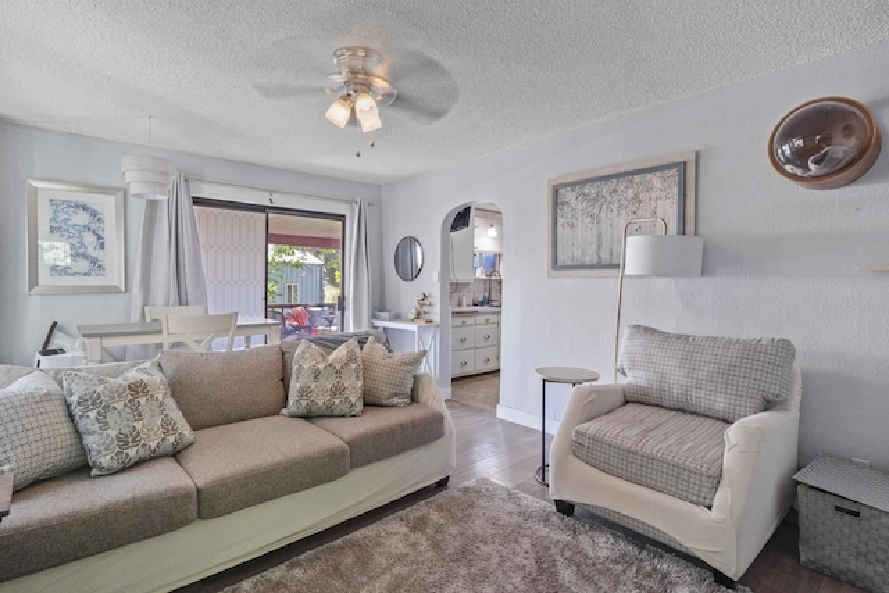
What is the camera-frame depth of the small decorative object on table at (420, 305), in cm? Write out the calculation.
Edge pixels: (421, 292), (421, 320)
Physical size across the line of sight ≈ 30.4 cm
Size in pixels = 320 - 292 = 28 px
Focal length ≈ 450 px
Distance from the camera = focal length · physical size / size in pixels = 450 · 30.4 / 28 = 488.6 cm
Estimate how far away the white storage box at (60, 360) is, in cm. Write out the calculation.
Edge pixels: (35, 361), (86, 360)
Physical size across the line of sight ≈ 35.9 cm
Size in pixels = √((86 - 35)² + (361 - 360)²) = 51 px
Distance from the camera = focal length · physical size / size in pixels = 450 · 35.9 / 51 = 316.8 cm
